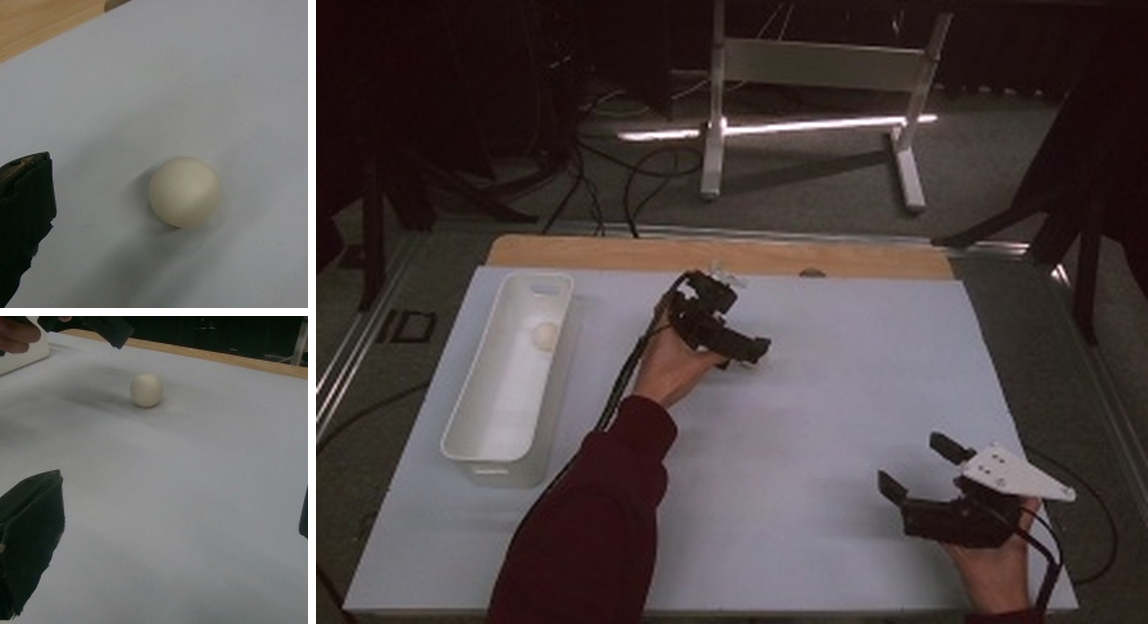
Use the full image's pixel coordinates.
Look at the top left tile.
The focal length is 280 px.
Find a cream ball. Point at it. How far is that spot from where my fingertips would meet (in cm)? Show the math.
Where the fingertips would meet: at (186, 172), depth ≈ 11.4 cm
Cream ball: at (185, 191), depth ≈ 14.6 cm
Forward = object depth - fingertip depth = 14.6 - 11.4 = 3.2 cm
Right of the fingertips ≈ 0.2 cm
Down from the fingertips ≈ 1.2 cm
Straight-line distance = √(forward² + right² + down²) = √(3.2² + 0.2² + 1.2²) = 3.4 cm
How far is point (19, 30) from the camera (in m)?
0.259
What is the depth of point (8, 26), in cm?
25.9
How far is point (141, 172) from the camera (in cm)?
18.4
